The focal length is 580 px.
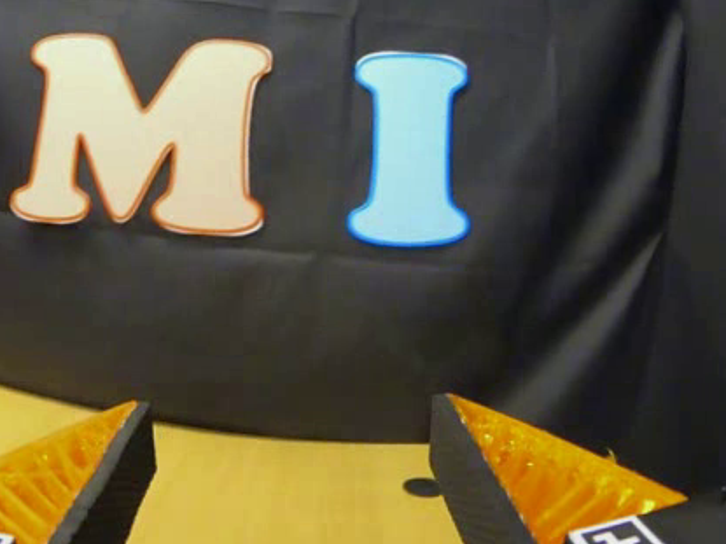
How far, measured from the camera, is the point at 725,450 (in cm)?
71.6

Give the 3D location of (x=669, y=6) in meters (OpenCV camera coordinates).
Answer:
(0.609, -0.527, 0.841)

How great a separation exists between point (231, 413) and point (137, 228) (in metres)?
0.36

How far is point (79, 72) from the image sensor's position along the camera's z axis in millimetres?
717

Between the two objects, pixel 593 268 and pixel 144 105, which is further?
pixel 593 268

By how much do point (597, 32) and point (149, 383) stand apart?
38.86 inches

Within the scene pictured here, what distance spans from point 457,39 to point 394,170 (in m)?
0.27

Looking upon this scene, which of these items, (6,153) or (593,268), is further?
(593,268)

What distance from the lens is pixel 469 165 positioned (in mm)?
833

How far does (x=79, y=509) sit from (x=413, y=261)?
0.76m

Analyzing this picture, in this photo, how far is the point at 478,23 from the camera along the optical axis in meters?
0.81

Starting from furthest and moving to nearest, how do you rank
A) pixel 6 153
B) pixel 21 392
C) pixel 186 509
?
1. pixel 21 392
2. pixel 6 153
3. pixel 186 509

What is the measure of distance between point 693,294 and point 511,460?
873 mm

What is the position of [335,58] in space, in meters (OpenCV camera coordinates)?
(-0.039, -0.365, 0.793)

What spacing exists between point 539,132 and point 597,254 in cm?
25.4

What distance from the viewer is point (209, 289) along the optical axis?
80.6cm

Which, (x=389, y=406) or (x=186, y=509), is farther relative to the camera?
(x=389, y=406)

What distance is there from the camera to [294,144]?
79.8cm

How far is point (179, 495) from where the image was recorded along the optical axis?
2.127 feet

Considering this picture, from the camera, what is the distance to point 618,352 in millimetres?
945

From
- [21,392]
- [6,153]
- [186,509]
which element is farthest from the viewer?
[21,392]

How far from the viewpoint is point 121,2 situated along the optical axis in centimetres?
71.9

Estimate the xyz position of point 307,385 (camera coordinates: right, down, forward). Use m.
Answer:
(-0.082, 0.202, 0.852)
